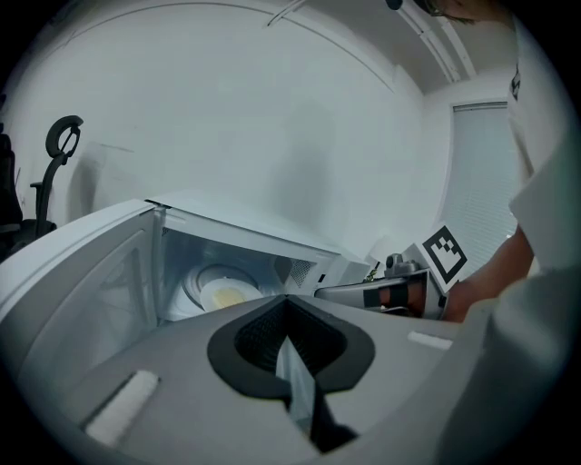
At which pixel can you see a plate, and how far away, in cm? -> (x=222, y=293), 28.3 centimeters
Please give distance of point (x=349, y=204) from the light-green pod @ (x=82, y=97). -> I can't see the light-green pod here.
